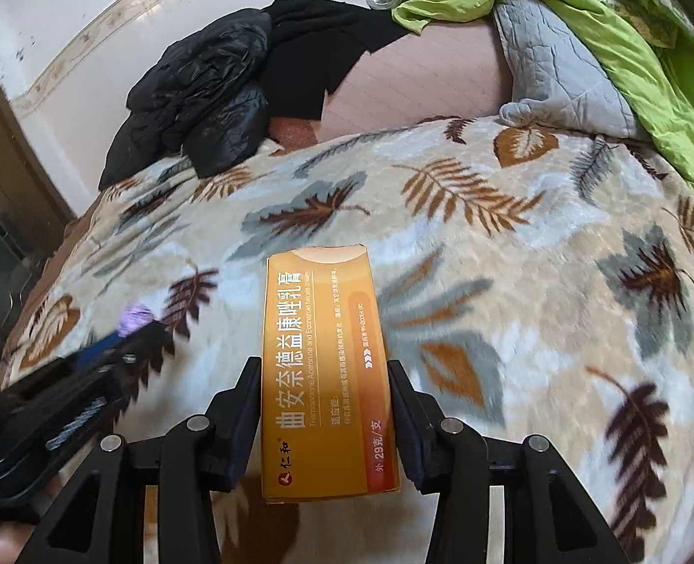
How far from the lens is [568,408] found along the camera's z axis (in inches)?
5.17

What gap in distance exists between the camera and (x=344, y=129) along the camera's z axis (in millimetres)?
498

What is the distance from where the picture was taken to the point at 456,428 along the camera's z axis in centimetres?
7.6

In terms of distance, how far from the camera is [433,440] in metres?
0.07

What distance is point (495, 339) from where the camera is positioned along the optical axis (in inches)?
6.99

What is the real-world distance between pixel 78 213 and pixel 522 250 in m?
1.28

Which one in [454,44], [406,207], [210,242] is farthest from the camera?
[454,44]

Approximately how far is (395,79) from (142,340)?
535 mm

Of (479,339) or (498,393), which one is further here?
(479,339)

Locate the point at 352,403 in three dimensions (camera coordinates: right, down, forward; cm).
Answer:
(0.2, 4.0, 9.6)

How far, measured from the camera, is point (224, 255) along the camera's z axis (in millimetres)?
303

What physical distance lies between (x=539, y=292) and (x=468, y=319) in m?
0.06

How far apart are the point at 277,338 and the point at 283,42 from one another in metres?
0.58

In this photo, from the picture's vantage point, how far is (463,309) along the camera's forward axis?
19.7cm

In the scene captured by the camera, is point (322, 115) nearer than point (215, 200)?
No

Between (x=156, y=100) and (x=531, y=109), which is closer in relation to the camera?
(x=531, y=109)

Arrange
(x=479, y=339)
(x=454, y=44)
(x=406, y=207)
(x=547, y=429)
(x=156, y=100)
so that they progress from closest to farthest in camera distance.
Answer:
(x=547, y=429)
(x=479, y=339)
(x=406, y=207)
(x=454, y=44)
(x=156, y=100)

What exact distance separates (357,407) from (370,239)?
0.19 metres

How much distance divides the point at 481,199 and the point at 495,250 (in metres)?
0.07

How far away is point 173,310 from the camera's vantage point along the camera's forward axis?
25.8cm

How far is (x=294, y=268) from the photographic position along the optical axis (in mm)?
129

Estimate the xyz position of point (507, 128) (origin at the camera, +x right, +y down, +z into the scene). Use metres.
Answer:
(0.261, -0.242, 0.390)

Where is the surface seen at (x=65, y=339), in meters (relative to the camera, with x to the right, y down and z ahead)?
(-0.364, 0.075, 0.263)
